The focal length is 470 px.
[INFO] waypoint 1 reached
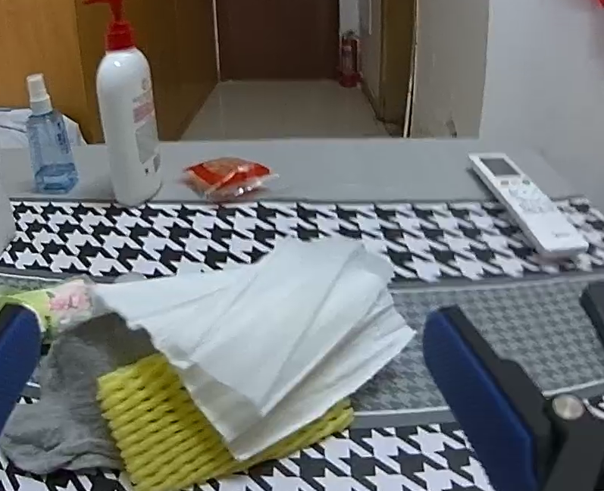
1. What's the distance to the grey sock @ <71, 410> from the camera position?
0.199m
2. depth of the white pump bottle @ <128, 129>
0.384m
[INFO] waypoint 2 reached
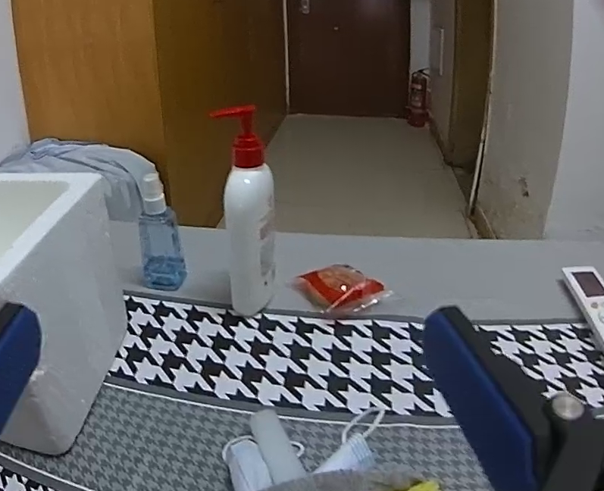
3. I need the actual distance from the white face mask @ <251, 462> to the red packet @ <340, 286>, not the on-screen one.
0.215m
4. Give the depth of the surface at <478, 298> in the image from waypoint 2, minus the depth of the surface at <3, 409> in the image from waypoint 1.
0.396m
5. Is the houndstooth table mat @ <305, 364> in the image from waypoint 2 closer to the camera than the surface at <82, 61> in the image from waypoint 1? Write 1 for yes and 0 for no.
1
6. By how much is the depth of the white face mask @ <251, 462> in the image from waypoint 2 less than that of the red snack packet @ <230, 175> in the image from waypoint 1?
0.141m
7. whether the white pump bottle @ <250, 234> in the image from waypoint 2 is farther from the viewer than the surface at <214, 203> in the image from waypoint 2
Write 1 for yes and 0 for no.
0
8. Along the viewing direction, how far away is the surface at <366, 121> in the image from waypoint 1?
2.889m
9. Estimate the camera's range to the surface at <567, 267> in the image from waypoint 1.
0.343m
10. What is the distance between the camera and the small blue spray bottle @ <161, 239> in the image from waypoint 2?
0.467m
